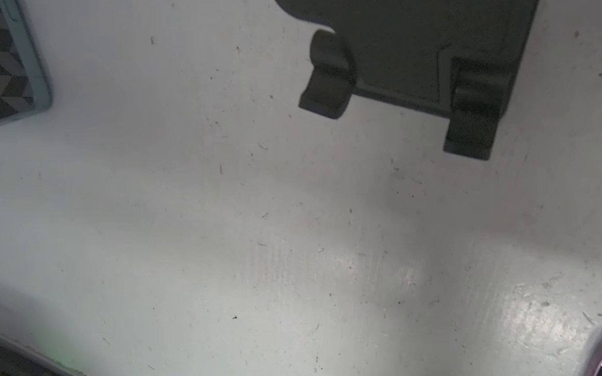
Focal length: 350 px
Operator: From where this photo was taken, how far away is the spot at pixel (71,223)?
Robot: 0.278 m.
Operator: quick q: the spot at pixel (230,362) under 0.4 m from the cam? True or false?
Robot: True.
